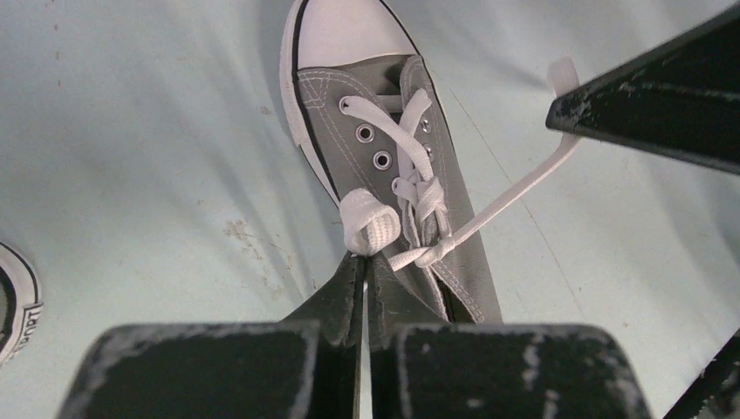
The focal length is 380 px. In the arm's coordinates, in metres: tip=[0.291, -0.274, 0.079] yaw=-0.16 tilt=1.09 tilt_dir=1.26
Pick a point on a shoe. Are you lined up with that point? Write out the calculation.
Shoe: at (22, 305)
Where the gripper would land, going straight down: (332, 263)
Offset right in the picture ≈ -0.136 m
Offset up in the picture ≈ -0.020 m
Picture right, in the arm's axes = (cos(yaw), sin(yaw)) = (cos(-0.16), sin(-0.16)) = (0.987, -0.159)
Picture up, in the arm's axes = (-sin(yaw), cos(yaw)) = (0.159, 0.987)
Move = offset right * picture right + offset up * picture up = -0.136 * (0.987, -0.159) + (-0.020) * (0.159, 0.987) = (-0.137, 0.002) m
Goal = tip + move = (0.291, -0.274) + (-0.137, 0.002) = (0.154, -0.272) m
Distance to move = sqrt((-0.137)^2 + 0.002^2) = 0.137 m
Lined up (within 0.02 m)? 0.137 >= 0.02, so no
